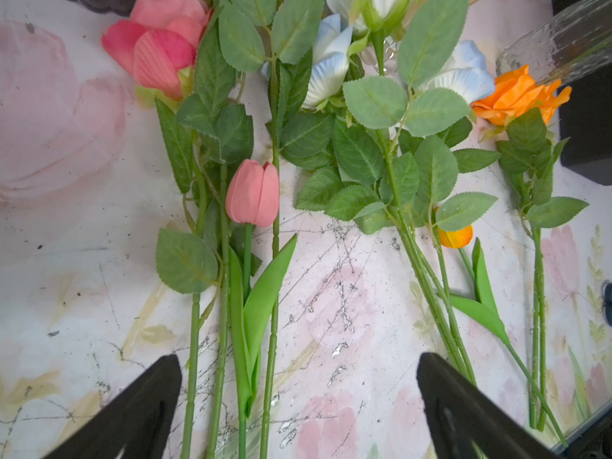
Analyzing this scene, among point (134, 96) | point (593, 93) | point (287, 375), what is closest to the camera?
point (134, 96)

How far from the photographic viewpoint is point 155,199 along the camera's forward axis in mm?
179

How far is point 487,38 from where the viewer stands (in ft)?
1.240

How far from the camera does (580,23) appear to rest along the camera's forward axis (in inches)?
11.89

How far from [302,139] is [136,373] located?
19.8 cm

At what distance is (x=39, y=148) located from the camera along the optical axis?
0.503 ft

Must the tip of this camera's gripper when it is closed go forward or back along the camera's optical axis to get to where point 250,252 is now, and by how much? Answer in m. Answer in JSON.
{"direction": "forward", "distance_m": 0.088}

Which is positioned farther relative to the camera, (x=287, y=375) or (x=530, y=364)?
(x=530, y=364)

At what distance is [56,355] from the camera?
0.150 meters

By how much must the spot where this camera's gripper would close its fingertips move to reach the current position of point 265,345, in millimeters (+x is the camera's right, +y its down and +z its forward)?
(-29, 36, 105)

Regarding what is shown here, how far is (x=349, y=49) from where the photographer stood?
0.625ft

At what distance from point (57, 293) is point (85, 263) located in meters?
0.021

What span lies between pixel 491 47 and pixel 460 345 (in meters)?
0.396

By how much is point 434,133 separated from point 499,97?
0.562 ft

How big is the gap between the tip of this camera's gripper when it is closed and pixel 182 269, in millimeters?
99

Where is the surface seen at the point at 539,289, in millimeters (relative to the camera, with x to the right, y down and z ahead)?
(302, 73, 345)

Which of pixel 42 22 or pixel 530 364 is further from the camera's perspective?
pixel 530 364

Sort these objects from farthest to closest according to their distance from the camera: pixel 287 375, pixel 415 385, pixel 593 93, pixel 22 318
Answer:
pixel 593 93 → pixel 415 385 → pixel 287 375 → pixel 22 318

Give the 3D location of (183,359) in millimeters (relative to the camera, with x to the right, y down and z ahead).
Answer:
(-86, 85, 179)

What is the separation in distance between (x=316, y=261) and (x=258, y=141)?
0.109 m

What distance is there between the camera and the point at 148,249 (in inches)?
6.87

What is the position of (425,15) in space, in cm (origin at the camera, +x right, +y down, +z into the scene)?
(7.8, -13.0, 16.7)

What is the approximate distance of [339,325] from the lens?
0.232 m

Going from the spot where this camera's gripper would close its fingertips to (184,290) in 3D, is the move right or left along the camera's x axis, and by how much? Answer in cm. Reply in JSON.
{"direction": "left", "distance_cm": 7.5}

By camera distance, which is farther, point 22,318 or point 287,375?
point 287,375

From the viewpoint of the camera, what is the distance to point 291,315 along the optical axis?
21.4cm

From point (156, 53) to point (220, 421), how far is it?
0.230 metres
